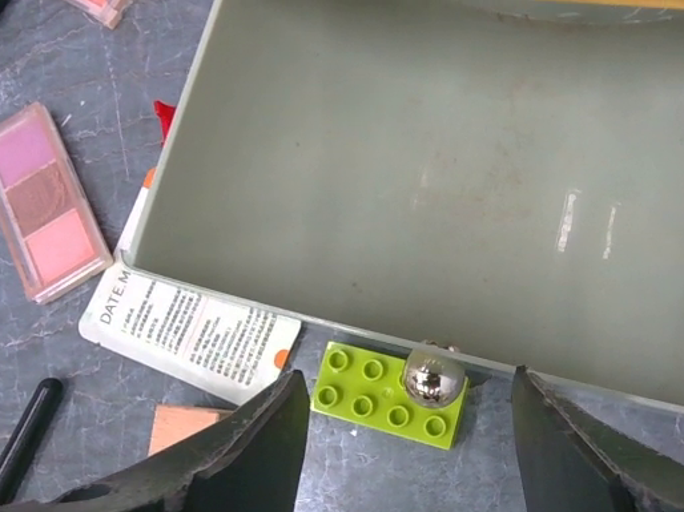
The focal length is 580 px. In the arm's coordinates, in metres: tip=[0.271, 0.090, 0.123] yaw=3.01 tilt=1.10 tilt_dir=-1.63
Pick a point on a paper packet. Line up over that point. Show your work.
Paper packet: pixel (193, 333)
Going straight down, the gripper lands at: (434, 400)
Error right in the image ≈ -0.123 m
Error up in the image ≈ 0.038 m
Image right, in the arm's axes = (cos(yaw), sin(yaw)) = (cos(3.01), sin(3.01)) = (-0.991, 0.131)
Image up, in the arm's axes = (-sin(yaw), cos(yaw)) = (-0.131, -0.991)
Move = error right · image right + error up · image up = -0.123 · (-0.991, 0.131) + 0.038 · (-0.131, -0.991) = (0.117, -0.054) m
New position = tip + move = (0.271, 0.090) + (0.117, -0.054) = (0.388, 0.036) m
Length of the move = √(0.117² + (-0.054)²) = 0.129 m
Lined up before moving (within 0.02 m)? 0.129 ≥ 0.02, so no
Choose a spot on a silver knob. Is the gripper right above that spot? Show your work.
Silver knob: pixel (433, 375)
Going straight down, the gripper lands at: (434, 400)
Error right in the image ≈ 0.000 m
Error up in the image ≈ 0.009 m
Image right, in the arm's axes = (cos(yaw), sin(yaw)) = (cos(3.01), sin(3.01)) = (-0.991, 0.131)
Image up, in the arm's axes = (-sin(yaw), cos(yaw)) = (-0.131, -0.991)
Move = error right · image right + error up · image up = 0.000 · (-0.991, 0.131) + 0.009 · (-0.131, -0.991) = (-0.001, -0.009) m
New position = tip + move = (0.271, 0.090) + (-0.001, -0.009) = (0.270, 0.081) m
Length of the move = √((-0.001)² + (-0.009)²) = 0.009 m
Lined up (within 0.02 m)? 0.009 < 0.02, so yes
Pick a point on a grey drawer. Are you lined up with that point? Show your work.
Grey drawer: pixel (494, 173)
Going straight down, the gripper lands at: (434, 400)
Error right in the image ≈ 0.024 m
Error up in the image ≈ 0.103 m
Image right, in the arm's axes = (cos(yaw), sin(yaw)) = (cos(3.01), sin(3.01)) = (-0.991, 0.131)
Image up, in the arm's axes = (-sin(yaw), cos(yaw)) = (-0.131, -0.991)
Move = error right · image right + error up · image up = 0.024 · (-0.991, 0.131) + 0.103 · (-0.131, -0.991) = (-0.037, -0.099) m
New position = tip + move = (0.271, 0.090) + (-0.037, -0.099) = (0.234, -0.009) m
Length of the move = √((-0.037)² + (-0.099)²) = 0.106 m
Lined up (within 0.02 m)? 0.106 ≥ 0.02, so no
